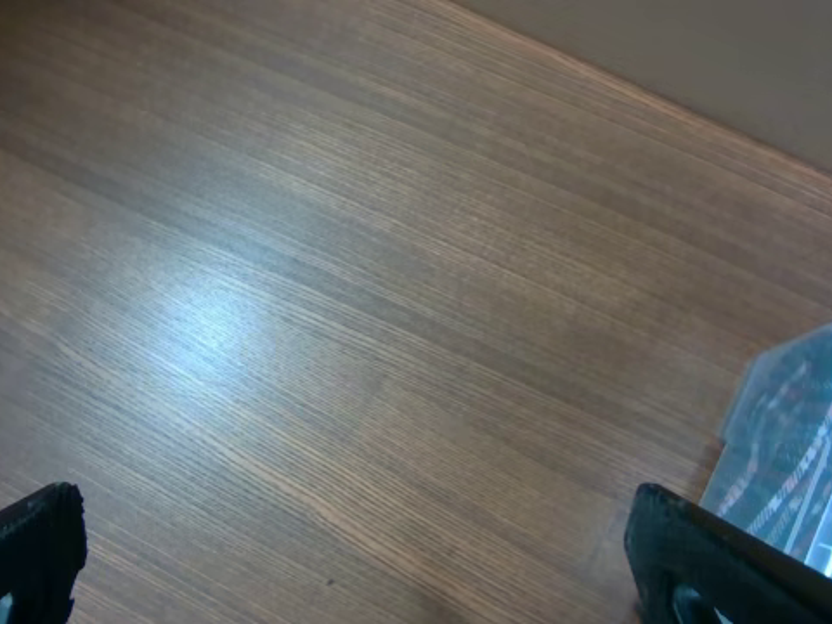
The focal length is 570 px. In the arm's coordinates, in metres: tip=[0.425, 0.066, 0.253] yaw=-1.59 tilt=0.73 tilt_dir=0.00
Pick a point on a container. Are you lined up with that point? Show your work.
Container: pixel (819, 413)
Where the gripper would land, going straight down: (363, 483)
Gap right in the picture ≈ 0.220 m
Gap up in the picture ≈ 0.036 m
Picture right, in the arm's axes = (cos(yaw), sin(yaw)) = (cos(-1.59), sin(-1.59)) = (-0.019, -1.000)
Picture up, in the arm's axes = (-sin(yaw), cos(yaw)) = (1.000, -0.019)
Move = gap right × picture right + gap up × picture up = 0.220 × (-0.019, -1.000) + 0.036 × (1.000, -0.019) = (0.032, -0.221) m
New position = tip + move = (0.425, 0.066) + (0.032, -0.221) = (0.457, -0.155) m
Length of the move = √(0.032² + (-0.221)²) = 0.223 m
Lined up (within 0.02 m)? 0.223 ≥ 0.02, so no
